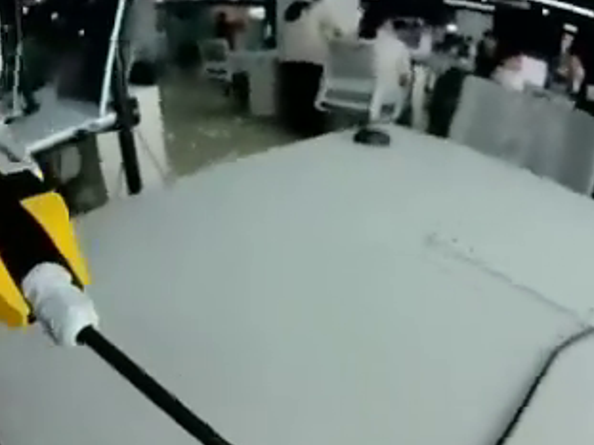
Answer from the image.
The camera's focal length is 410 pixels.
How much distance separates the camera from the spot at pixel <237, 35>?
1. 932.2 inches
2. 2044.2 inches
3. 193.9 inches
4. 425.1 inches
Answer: 3.
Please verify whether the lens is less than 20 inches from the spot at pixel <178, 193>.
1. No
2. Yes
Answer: 1.
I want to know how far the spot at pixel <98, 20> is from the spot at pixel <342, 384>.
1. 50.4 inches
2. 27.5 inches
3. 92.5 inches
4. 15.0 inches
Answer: 2.
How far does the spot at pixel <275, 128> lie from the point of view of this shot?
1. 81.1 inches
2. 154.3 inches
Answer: 2.
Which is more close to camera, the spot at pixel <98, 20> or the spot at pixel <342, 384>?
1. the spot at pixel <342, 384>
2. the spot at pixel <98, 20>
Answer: 1.
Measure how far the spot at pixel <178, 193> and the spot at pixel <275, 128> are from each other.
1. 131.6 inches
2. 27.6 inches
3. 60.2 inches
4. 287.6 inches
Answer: 1.
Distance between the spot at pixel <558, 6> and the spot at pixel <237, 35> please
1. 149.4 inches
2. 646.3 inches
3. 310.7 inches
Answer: 1.
